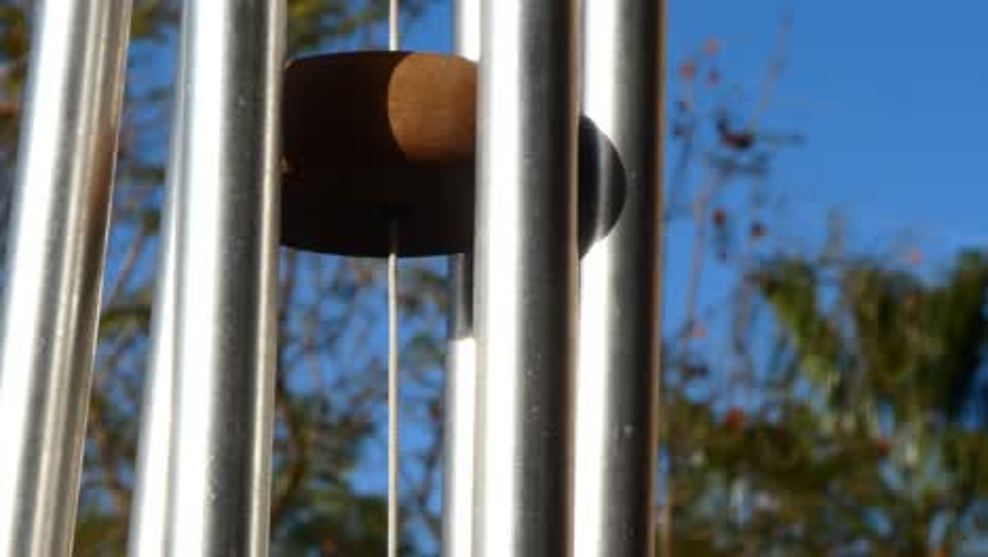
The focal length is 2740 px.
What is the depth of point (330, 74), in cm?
65.7
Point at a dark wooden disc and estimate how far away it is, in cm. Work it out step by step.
Position in the image: (378, 152)
Opposite edges: (349, 254), (408, 53)
Span in pixels = √((408 - 349)² + (254 - 53)²) = 209 px
Real span ≈ 5.0 cm
Distance = focal length · real span / span in pixels = 2740 · 5.0 / 209 = 65.6 cm
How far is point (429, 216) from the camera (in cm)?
67.1
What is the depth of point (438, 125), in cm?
65.1
